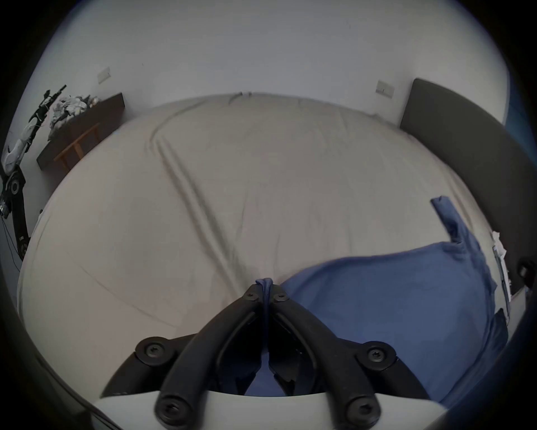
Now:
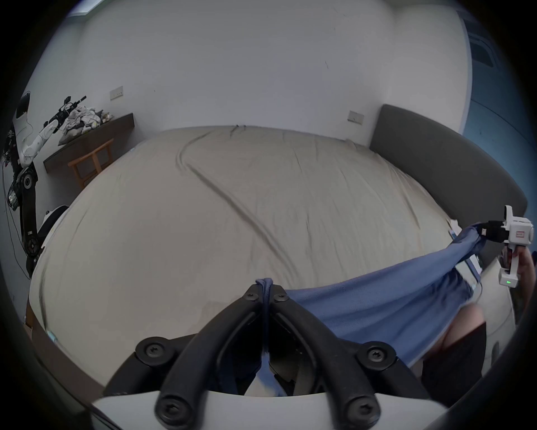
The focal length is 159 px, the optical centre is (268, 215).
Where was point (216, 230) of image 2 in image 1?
[155, 279]
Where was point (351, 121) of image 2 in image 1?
[380, 93]
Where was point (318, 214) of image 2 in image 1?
[368, 237]
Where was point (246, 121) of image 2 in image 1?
[251, 89]
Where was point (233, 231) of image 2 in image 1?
[185, 287]
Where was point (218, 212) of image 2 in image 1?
[167, 234]
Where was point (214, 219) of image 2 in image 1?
[158, 250]
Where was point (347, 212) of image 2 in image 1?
[408, 228]
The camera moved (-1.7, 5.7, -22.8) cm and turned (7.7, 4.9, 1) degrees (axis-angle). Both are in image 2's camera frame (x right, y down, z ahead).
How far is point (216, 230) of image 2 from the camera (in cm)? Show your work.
In image 1: (155, 279)
Lens distortion: too large to triangulate
Estimated depth: about 34.5 cm
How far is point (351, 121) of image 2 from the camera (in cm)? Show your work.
In image 1: (380, 93)
Lens distortion: too large to triangulate
Estimated depth: about 117.3 cm
